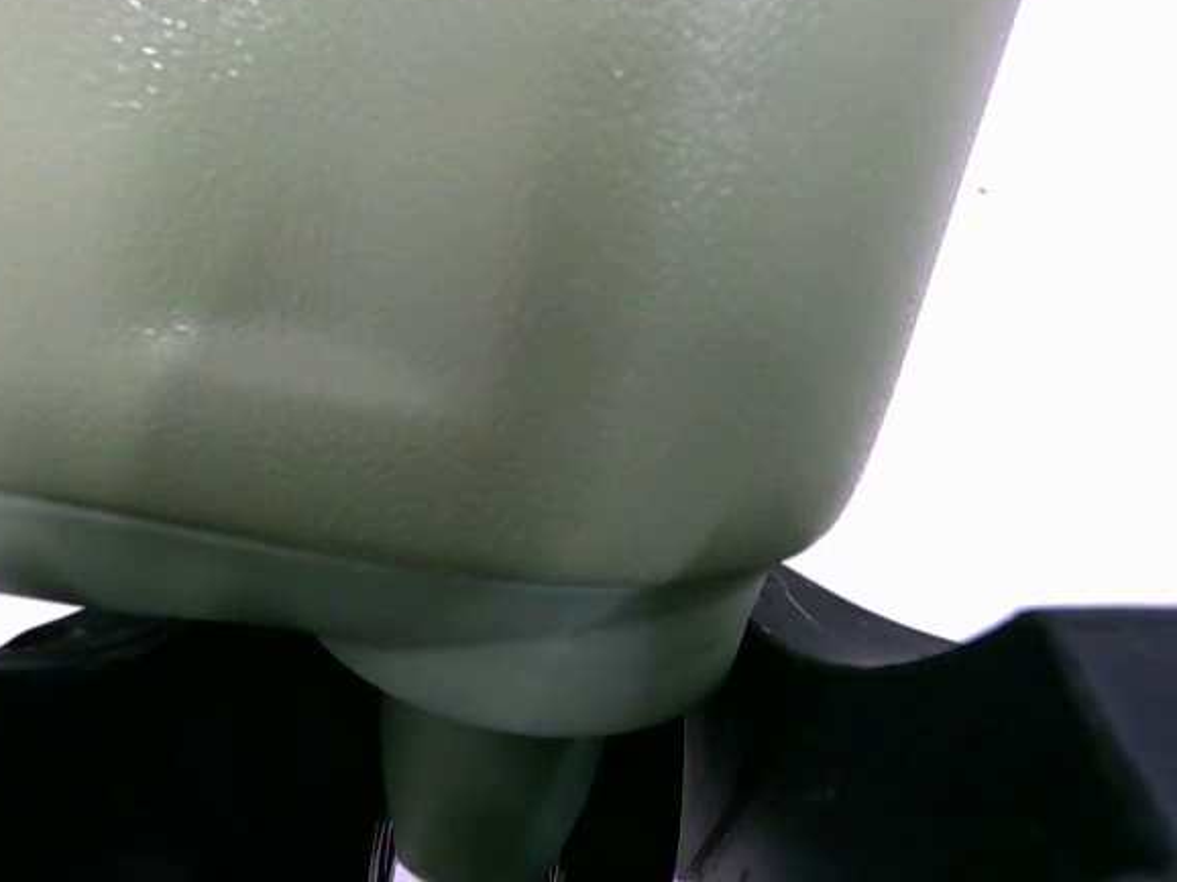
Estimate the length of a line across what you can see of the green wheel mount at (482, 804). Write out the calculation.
Actual span ≈ 2.3 cm
Endpoints: (385, 785), (575, 822)
Apparent span = √((575 - 385)² + (822 - 785)²) = 194 px
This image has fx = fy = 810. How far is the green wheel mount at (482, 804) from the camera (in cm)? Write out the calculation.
Distance = focal length · actual span / apparent span = 810 · 2.3 / 194 = 9.6 cm
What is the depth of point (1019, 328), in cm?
27.5
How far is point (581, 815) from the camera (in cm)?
9.6
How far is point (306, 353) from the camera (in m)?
0.06
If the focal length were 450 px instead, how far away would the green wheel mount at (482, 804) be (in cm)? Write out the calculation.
Distance = focal length · actual span / apparent span = 450 · 2.3 / 194 = 5.3 cm
